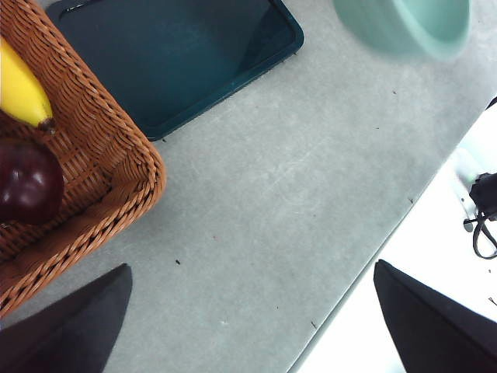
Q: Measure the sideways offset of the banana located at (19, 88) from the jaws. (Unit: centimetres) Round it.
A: 18 cm to the left
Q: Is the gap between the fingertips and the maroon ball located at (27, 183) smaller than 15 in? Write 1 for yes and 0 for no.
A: 1
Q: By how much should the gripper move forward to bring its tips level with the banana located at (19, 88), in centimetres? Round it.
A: 18 cm
